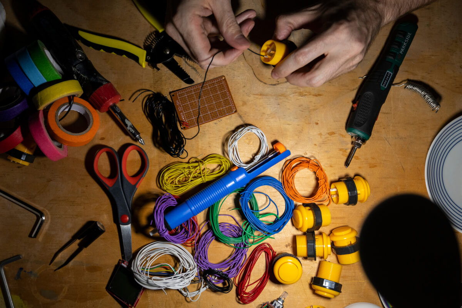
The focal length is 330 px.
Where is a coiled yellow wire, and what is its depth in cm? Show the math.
Position in the image: (191, 173)
Edges: (159, 183), (230, 161)
Size in pixels = √((230 - 159)² + (183 - 161)²) = 74 px
Actual size ≈ 9.3 cm
Distance from the camera = focal length × actual size / size in pixels = 330 × 9.3 / 74 = 41.5 cm
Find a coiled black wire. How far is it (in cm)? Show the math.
Position in the image: (164, 124)
Edges: (147, 89), (180, 158)
Size in pixels = √((180 - 147)² + (158 - 89)²) = 76 px
Actual size ≈ 9.5 cm
Distance from the camera = focal length × actual size / size in pixels = 330 × 9.5 / 76 = 41.2 cm
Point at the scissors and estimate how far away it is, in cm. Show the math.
Position in the image: (122, 189)
Edges: (123, 151), (127, 261)
Size in pixels = √((127 - 123)² + (261 - 151)²) = 110 px
Actual size ≈ 13.5 cm
Distance from the camera = focal length × actual size / size in pixels = 330 × 13.5 / 110 = 40.5 cm
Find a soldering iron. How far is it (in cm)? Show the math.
Position in the image: (378, 85)
Edges: (345, 166), (407, 21)
Size in pixels = √((407 - 345)² + (166 - 21)²) = 158 px
Actual size ≈ 19.6 cm
Distance from the camera = focal length × actual size / size in pixels = 330 × 19.6 / 158 = 40.9 cm
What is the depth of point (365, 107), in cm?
40.5
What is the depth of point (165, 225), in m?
0.380
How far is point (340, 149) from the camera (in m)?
0.424
